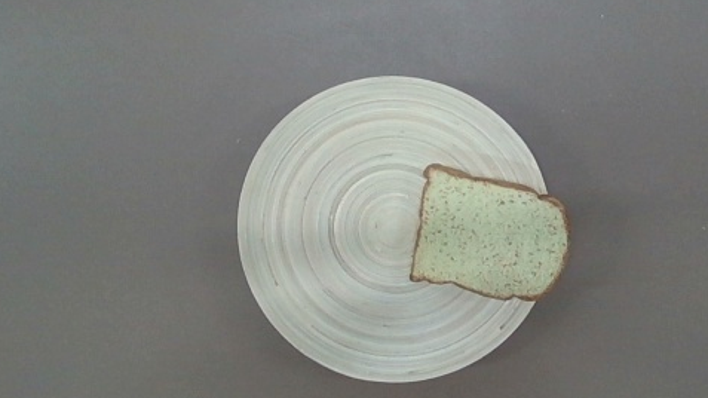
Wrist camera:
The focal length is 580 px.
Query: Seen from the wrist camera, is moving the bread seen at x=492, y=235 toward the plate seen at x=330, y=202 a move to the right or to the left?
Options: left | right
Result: left
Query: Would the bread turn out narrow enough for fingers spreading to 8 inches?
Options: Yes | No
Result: Yes
